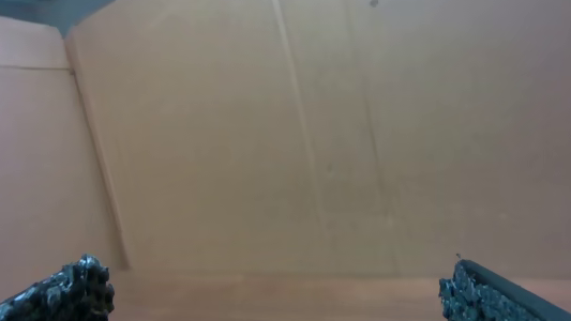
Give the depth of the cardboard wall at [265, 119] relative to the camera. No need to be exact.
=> approximately 0.76 meters
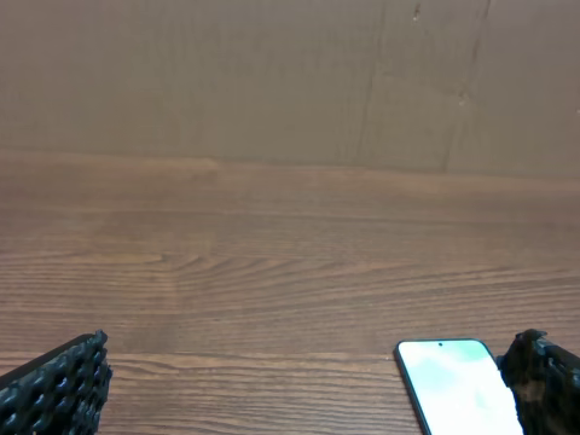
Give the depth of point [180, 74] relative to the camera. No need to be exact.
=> approximately 0.55 meters
